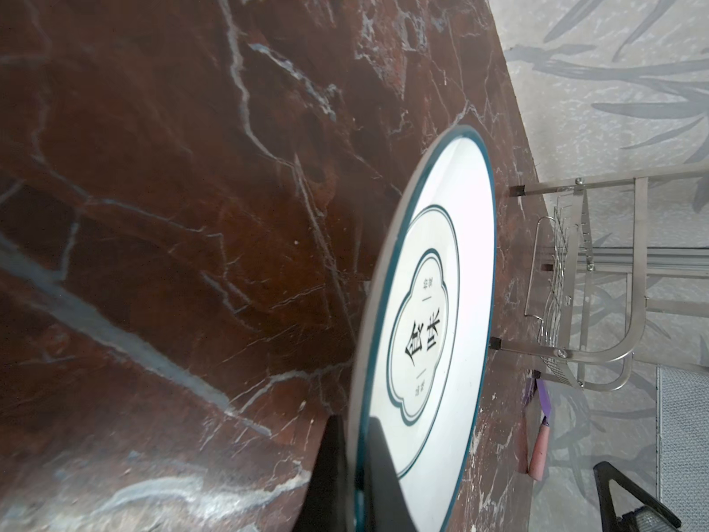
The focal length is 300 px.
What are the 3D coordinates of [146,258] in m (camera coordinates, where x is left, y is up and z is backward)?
(0.076, 0.003, -0.111)

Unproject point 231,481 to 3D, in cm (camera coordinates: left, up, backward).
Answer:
(5.6, -9.2, -13.8)

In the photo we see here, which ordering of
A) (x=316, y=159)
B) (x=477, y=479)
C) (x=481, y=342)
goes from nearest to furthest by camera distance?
(x=316, y=159) → (x=481, y=342) → (x=477, y=479)

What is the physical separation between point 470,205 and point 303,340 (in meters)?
0.122

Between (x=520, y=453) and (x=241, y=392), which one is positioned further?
(x=520, y=453)

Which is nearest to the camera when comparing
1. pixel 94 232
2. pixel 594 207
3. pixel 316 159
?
pixel 94 232

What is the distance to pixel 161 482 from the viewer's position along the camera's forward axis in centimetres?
11.7

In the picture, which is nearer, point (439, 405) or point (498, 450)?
point (439, 405)

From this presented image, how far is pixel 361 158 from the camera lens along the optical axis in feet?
0.635

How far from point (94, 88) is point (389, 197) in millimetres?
162

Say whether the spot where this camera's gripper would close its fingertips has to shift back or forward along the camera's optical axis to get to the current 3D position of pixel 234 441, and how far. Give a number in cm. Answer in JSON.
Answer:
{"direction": "forward", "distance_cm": 4.4}

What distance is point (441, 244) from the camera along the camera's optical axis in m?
0.158

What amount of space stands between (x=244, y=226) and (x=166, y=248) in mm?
33

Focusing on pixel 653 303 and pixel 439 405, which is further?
pixel 653 303

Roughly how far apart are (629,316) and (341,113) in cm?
39.6

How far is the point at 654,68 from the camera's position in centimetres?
38.6

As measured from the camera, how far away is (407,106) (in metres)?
0.231

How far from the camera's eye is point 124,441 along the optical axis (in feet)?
0.357

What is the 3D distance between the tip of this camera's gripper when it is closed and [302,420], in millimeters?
85

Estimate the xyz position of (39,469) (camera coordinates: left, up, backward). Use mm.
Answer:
(96, -58, -93)

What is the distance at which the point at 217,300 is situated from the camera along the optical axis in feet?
0.427

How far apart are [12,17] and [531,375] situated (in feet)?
2.460

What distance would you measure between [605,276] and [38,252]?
1024 mm

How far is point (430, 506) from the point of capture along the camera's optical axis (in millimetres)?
163

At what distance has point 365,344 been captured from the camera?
0.078 meters

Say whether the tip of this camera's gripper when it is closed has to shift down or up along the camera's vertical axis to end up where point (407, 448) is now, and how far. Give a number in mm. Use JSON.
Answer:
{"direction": "down", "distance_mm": 39}

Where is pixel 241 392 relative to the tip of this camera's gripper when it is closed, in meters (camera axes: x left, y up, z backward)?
(0.054, -0.004, -0.046)
